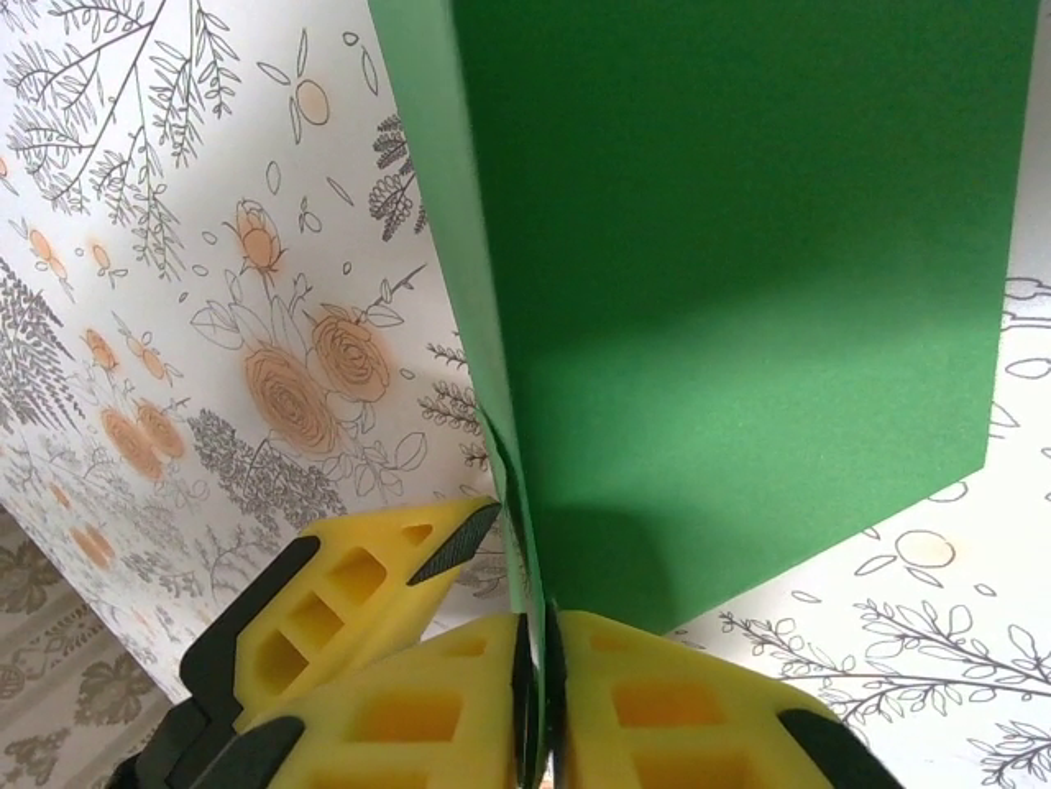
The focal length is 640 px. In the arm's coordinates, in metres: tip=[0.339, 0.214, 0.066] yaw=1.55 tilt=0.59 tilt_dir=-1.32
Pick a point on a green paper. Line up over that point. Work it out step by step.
Green paper: at (720, 221)
Where the gripper would land: (668, 456)
Offset right in the picture: about 0.003 m
Offset up in the picture: about 0.048 m
Picture right, in the arm's axes = (cos(yaw), sin(yaw)) = (cos(1.55), sin(1.55)) = (0.021, 1.000)
Picture up, in the arm's axes = (-sin(yaw), cos(yaw)) = (-1.000, 0.021)
Move = offset right * picture right + offset up * picture up = 0.003 * (0.021, 1.000) + 0.048 * (-1.000, 0.021) = (-0.048, 0.004) m
New position = tip + move = (0.339, 0.214) + (-0.048, 0.004) = (0.291, 0.218) m
Distance to move = sqrt((-0.048)^2 + 0.004^2) = 0.048 m
Lined up before moving (within 0.02 m)? 0.048 >= 0.02, so no
